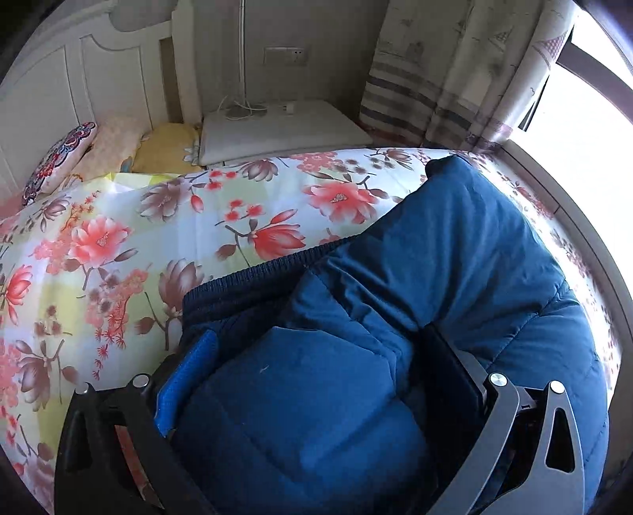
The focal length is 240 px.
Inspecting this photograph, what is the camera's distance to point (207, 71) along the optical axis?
24.96 inches

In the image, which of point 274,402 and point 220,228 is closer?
point 274,402

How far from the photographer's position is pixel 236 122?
712mm

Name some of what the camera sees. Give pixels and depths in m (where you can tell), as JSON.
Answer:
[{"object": "blue jacket", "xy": [455, 257]}, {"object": "floral quilt", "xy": [165, 237], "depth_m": 0.218}]

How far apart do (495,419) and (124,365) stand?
0.771ft

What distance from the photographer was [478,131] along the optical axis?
43.4cm

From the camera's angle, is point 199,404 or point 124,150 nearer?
point 199,404

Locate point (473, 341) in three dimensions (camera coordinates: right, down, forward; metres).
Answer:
(0.087, 0.044, 0.109)

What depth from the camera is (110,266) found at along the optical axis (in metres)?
0.188

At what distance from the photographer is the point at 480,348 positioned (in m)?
0.106

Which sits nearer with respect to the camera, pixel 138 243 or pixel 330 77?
pixel 138 243

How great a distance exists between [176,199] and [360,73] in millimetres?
1051

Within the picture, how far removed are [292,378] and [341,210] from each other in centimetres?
21.5

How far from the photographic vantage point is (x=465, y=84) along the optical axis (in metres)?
0.451

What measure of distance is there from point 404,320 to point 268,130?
2.460 feet

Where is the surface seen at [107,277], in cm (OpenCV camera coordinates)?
(-21.4, 1.6, 18.0)

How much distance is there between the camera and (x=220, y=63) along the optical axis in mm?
629

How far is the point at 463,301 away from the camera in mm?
118
